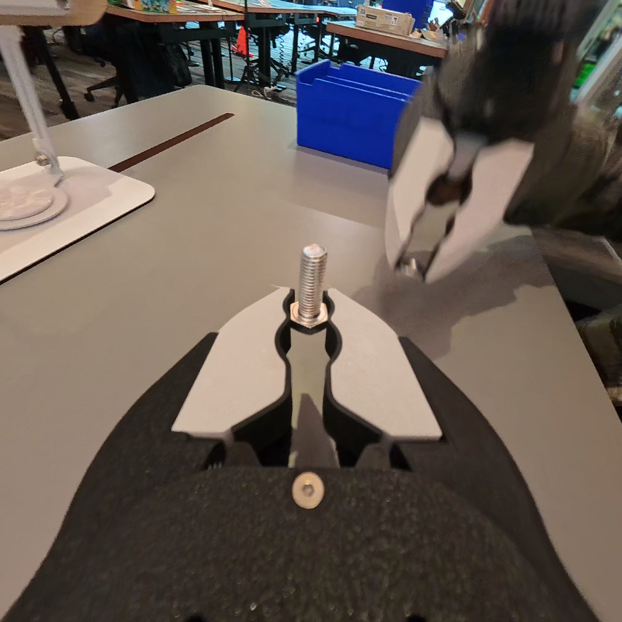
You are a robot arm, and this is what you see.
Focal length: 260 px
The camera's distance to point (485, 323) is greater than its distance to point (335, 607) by 0.226 metres.
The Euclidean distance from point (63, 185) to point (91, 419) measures 0.304 metres.
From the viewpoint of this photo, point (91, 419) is 0.164 metres away.
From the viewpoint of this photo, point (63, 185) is 0.309 metres away.
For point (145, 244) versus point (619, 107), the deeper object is point (619, 107).
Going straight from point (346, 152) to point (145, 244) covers 0.386 metres.
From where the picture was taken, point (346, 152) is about 0.478 metres away.
